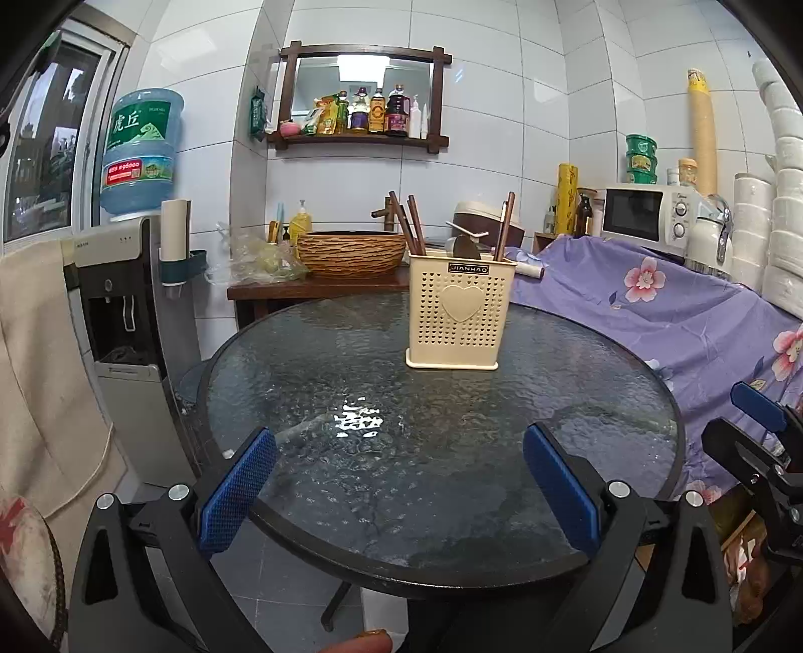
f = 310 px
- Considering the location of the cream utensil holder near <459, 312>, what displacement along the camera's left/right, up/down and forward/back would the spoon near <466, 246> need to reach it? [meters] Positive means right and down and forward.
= [-0.012, +0.090, -0.004]
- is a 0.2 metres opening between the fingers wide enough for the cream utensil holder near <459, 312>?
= Yep.
